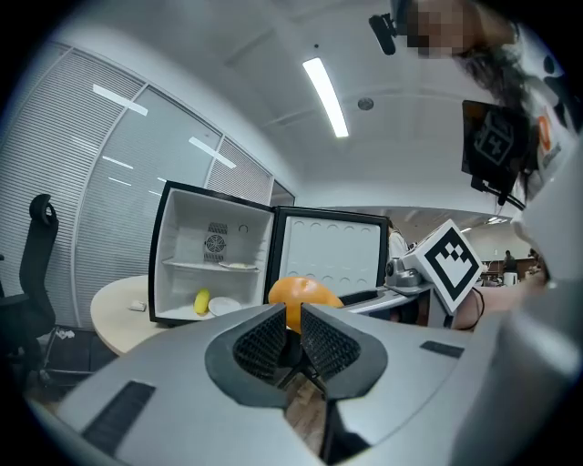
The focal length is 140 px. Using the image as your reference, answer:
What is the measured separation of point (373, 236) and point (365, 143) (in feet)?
9.437

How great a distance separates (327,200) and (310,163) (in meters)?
1.077

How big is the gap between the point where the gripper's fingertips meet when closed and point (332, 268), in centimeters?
36.2

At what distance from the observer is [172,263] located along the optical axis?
0.370m

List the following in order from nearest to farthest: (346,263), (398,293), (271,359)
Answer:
(271,359)
(398,293)
(346,263)

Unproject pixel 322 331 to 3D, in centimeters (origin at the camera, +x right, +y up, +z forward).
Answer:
(2.0, -6.4, 7.7)

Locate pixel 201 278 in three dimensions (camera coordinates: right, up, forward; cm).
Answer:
(-41.0, -20.7, 54.1)

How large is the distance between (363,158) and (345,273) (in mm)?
2817

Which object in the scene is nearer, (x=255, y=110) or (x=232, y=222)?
(x=232, y=222)

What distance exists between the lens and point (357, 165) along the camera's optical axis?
2.423 metres

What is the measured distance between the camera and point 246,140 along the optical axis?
1765 millimetres

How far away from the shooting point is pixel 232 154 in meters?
1.604

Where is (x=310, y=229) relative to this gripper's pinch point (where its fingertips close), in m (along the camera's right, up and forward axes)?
(0.054, 0.066, 0.363)

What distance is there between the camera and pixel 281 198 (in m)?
2.898

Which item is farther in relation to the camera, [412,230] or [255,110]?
[412,230]

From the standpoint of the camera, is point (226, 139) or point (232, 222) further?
point (226, 139)

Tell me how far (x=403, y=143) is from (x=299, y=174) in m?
2.290

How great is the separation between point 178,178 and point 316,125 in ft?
7.725

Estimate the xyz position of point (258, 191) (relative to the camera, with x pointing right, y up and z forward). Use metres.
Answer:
(-0.533, 0.658, 2.071)

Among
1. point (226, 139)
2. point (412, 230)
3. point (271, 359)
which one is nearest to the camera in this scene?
point (271, 359)

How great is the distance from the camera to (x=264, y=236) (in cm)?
53.9

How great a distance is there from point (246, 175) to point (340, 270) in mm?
1896

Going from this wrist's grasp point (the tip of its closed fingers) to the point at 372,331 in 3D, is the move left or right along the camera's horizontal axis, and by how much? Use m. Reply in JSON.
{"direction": "right", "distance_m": 0.034}

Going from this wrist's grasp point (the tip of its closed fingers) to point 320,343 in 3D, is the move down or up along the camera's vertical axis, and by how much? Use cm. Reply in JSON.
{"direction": "down", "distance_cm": 2.1}

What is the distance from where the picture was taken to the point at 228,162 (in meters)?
1.570

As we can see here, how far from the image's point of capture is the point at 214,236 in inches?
22.92

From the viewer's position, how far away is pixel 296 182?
2936mm
